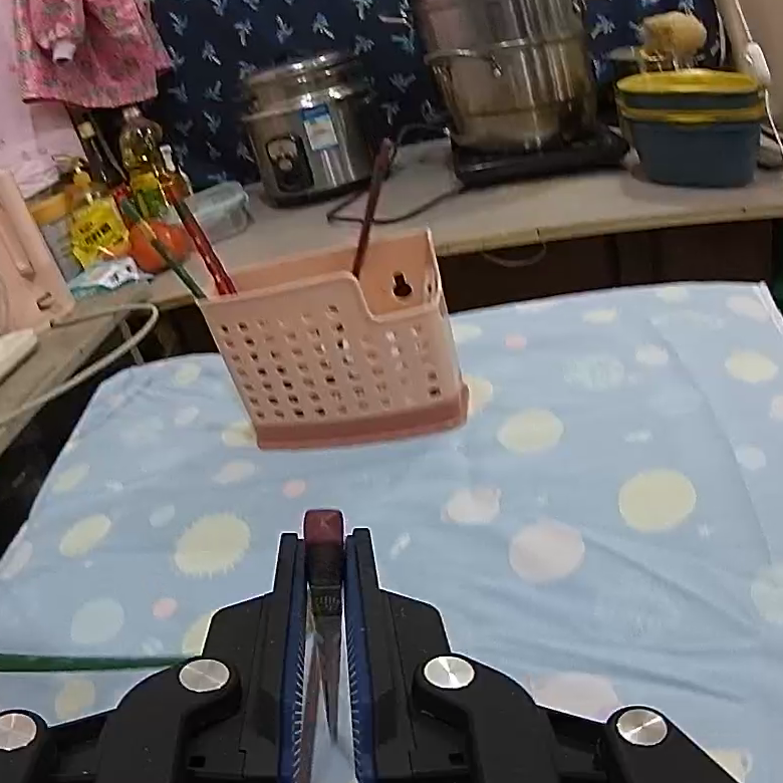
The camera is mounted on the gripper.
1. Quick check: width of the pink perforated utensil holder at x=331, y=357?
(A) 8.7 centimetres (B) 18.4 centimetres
(B)
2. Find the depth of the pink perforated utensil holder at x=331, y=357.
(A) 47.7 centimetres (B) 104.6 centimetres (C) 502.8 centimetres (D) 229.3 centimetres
(A)
